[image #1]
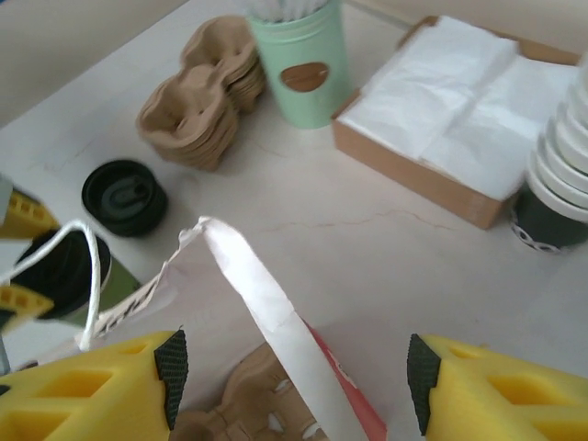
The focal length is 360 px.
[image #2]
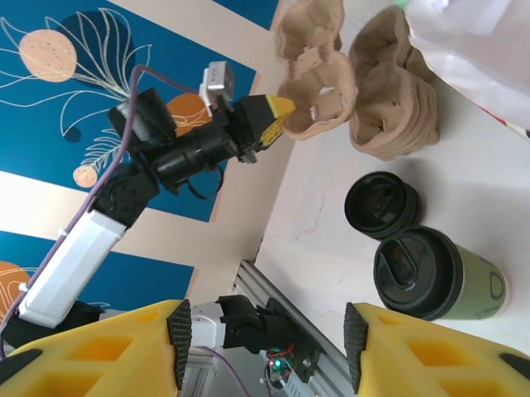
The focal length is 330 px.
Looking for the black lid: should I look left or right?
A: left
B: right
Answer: B: right
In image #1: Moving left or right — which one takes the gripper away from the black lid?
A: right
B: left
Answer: A: right
